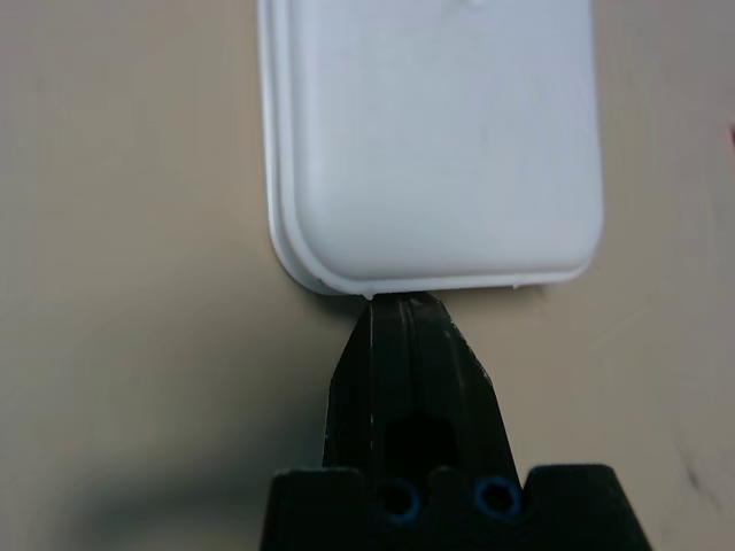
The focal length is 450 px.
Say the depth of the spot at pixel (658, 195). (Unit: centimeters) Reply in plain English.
17.1 cm from the camera.
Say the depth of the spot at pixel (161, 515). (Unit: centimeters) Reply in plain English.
10.3 cm from the camera.
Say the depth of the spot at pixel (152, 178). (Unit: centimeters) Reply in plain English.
10.9 cm from the camera.
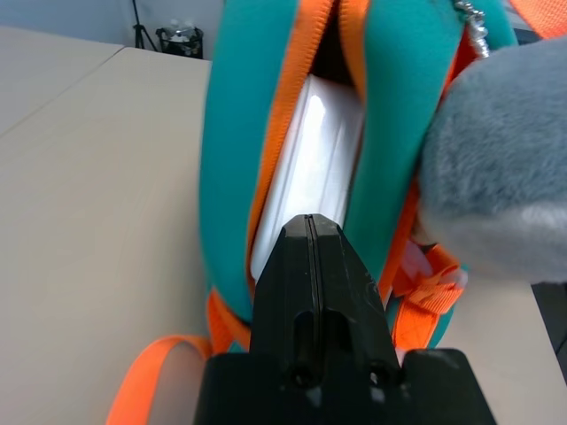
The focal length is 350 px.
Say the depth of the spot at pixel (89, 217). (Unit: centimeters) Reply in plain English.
32.8 cm from the camera.
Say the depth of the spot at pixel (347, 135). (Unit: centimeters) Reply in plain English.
13.5 cm from the camera.
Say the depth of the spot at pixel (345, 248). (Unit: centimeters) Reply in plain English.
10.1 cm from the camera.
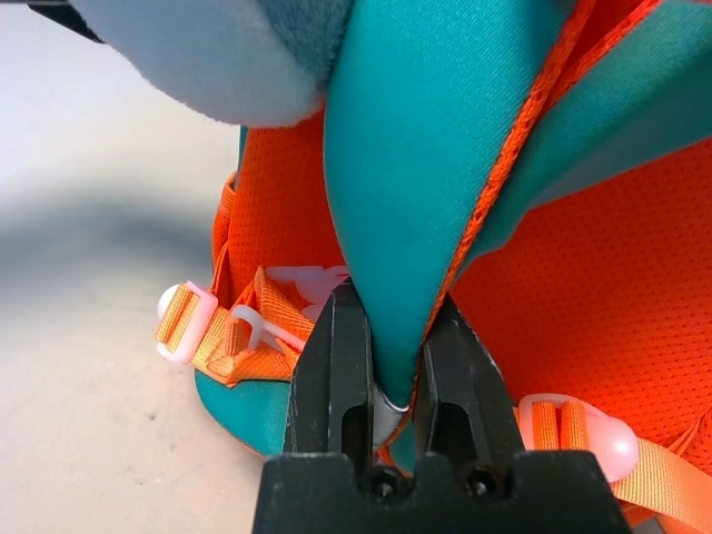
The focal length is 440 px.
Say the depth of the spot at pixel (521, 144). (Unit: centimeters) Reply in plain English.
7.6 cm from the camera.
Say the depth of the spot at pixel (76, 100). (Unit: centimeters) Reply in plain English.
43.5 cm from the camera.
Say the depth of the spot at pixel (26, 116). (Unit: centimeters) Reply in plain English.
39.6 cm from the camera.
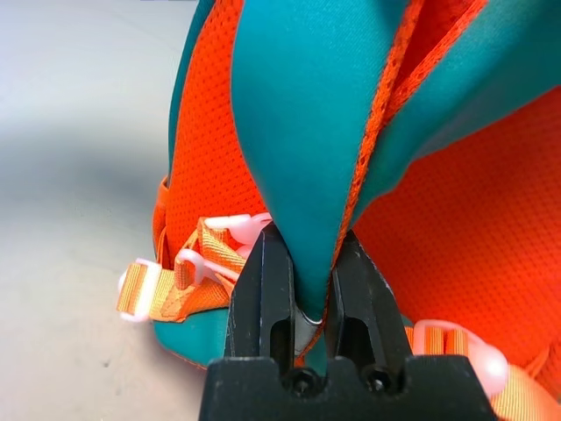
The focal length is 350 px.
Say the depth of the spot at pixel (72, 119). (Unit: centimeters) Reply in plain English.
38.6 cm from the camera.
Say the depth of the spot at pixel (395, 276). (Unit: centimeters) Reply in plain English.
15.4 cm from the camera.
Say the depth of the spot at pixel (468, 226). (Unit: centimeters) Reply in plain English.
13.8 cm from the camera.
